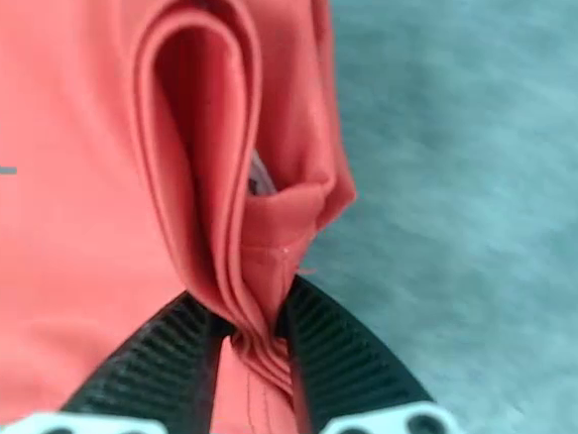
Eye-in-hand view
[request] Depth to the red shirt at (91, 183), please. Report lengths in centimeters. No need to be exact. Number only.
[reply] 15
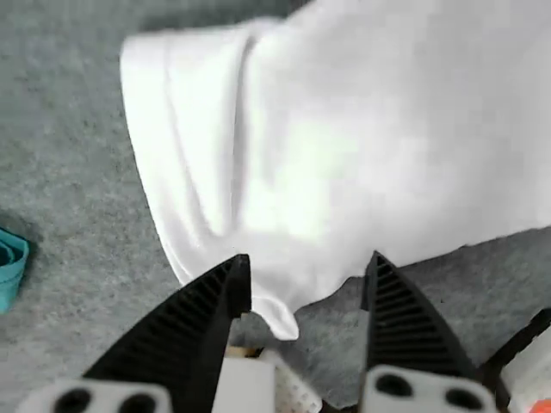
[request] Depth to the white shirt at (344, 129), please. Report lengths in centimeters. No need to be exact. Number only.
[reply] 18
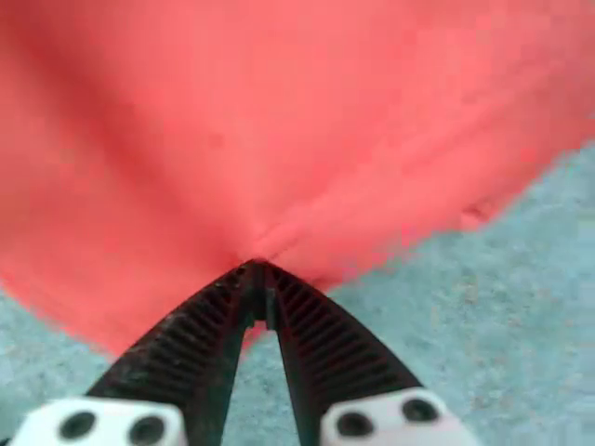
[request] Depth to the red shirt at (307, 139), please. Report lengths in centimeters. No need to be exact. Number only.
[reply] 12
